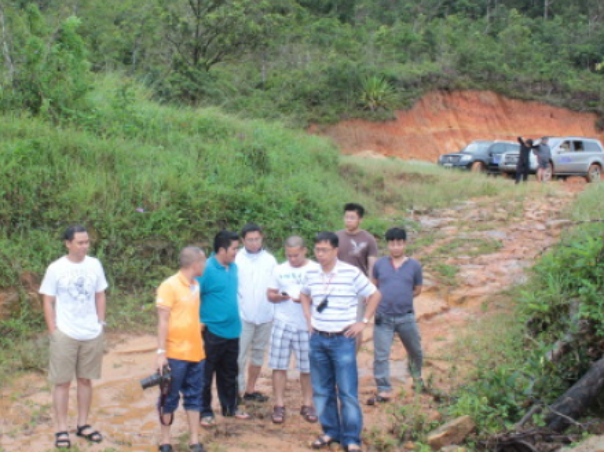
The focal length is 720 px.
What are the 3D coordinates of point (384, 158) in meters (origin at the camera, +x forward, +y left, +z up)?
(23.81, -2.67, 2.22)

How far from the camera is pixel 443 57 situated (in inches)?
1241

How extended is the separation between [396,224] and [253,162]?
113 inches

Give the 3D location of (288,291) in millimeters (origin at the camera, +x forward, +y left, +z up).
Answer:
(6278, 126, -571)

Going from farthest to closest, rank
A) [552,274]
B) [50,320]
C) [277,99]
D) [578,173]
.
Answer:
[277,99], [578,173], [552,274], [50,320]

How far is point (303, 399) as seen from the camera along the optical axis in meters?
6.56

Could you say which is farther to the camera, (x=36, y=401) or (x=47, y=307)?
(x=36, y=401)

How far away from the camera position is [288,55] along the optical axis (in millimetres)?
29790

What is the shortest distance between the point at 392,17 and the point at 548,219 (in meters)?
25.1

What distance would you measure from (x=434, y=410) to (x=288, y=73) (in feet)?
76.6

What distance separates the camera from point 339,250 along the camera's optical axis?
738cm

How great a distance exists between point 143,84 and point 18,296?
30.4 feet

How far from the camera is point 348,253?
734 centimetres

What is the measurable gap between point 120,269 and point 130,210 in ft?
3.11

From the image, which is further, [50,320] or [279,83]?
[279,83]

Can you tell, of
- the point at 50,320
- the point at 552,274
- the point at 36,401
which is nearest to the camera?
the point at 50,320

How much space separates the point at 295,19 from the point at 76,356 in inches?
1170

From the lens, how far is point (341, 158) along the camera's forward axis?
18813mm

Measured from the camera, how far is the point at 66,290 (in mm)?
5426

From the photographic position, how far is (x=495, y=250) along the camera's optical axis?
11.7m

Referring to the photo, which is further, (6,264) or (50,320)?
(6,264)

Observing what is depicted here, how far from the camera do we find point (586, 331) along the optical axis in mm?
6636

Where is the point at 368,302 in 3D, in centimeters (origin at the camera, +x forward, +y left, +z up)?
(597, -53, -62)
